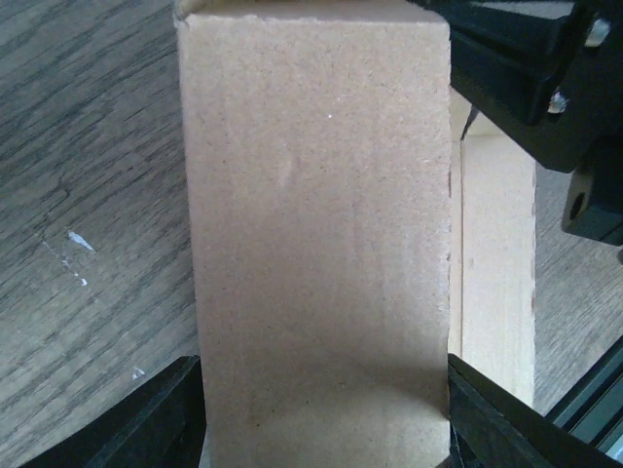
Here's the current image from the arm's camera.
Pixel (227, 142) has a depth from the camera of 67 mm.
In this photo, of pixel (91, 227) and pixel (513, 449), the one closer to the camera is pixel (513, 449).
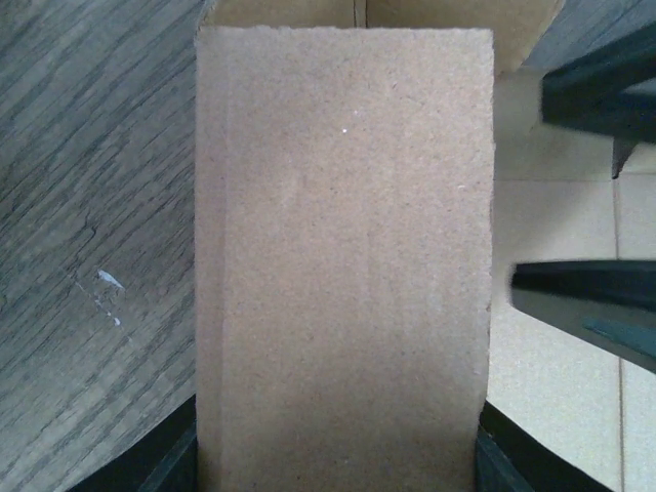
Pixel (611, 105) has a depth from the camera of 109 mm.
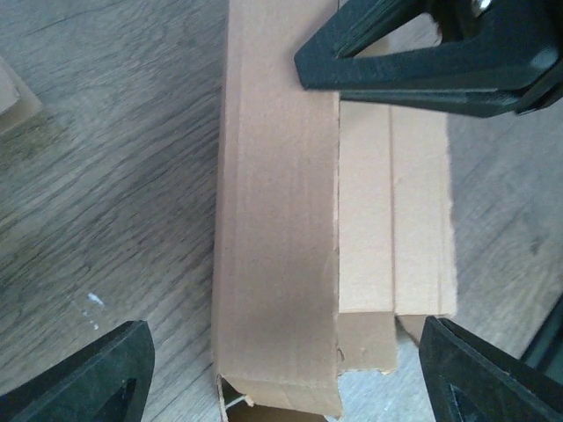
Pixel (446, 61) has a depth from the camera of 108 mm.
